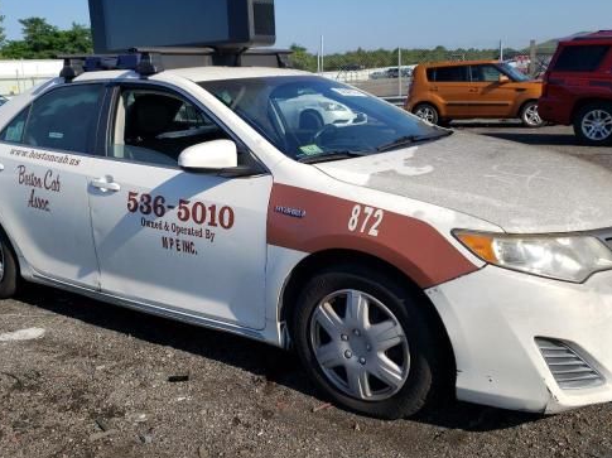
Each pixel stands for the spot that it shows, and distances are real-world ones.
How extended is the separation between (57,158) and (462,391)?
2718mm

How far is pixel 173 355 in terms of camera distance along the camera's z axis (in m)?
3.99

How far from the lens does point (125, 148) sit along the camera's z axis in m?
3.98

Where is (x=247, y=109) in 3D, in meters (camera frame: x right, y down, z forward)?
(-0.30, -0.63, 3.69)

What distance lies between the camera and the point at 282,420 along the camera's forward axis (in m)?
3.24

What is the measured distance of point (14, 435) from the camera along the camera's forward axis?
10.5 ft

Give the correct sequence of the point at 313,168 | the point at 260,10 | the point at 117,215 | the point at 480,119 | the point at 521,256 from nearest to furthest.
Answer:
1. the point at 521,256
2. the point at 313,168
3. the point at 117,215
4. the point at 260,10
5. the point at 480,119

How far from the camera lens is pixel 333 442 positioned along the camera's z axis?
3047mm

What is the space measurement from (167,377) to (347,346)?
1082 mm

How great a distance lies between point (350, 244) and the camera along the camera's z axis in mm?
3000

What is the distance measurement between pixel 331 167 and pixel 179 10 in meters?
2.66

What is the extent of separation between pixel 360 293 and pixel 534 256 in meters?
0.74

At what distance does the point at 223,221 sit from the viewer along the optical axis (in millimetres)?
3415

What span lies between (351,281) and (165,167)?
4.12 feet

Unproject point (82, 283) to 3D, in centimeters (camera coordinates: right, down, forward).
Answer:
(-132, 32, 421)

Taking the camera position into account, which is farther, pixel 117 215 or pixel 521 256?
pixel 117 215

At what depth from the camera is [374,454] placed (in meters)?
2.95

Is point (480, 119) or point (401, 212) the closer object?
point (401, 212)

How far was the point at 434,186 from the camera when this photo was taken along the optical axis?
3.07 m

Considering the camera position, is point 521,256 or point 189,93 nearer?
point 521,256

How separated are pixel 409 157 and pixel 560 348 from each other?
1.24m

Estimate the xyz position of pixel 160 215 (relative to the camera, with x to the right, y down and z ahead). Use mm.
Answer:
(-748, -72, 3654)

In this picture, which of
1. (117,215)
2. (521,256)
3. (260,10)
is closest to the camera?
(521,256)
